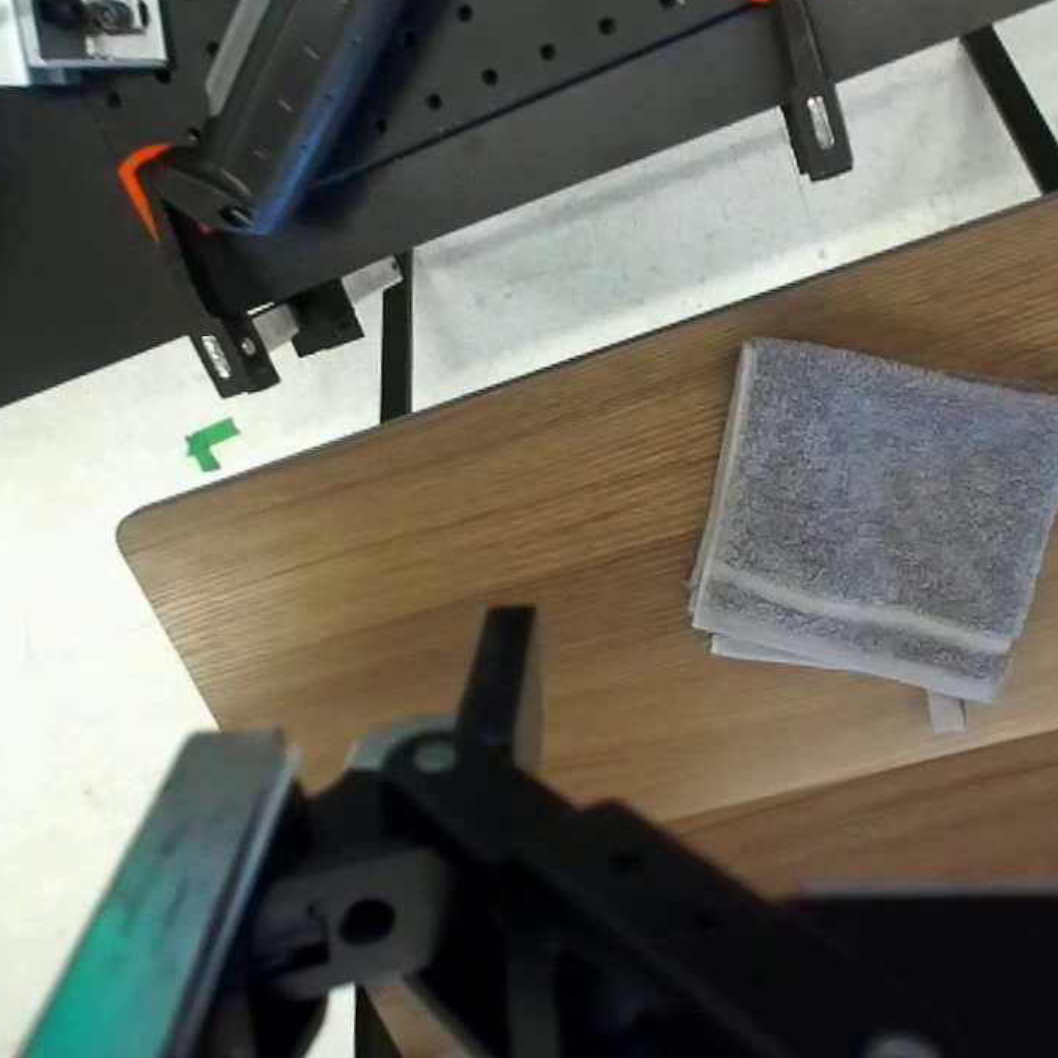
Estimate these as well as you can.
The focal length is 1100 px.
Q: Does the towel @ (892, 470) stretch wider than 3 inches?
(a) Yes
(b) No
A: (a) Yes
Q: camera to the towel @ (892, 470) distance pls
(a) 14.9 inches
(b) 22.1 inches
A: (b) 22.1 inches
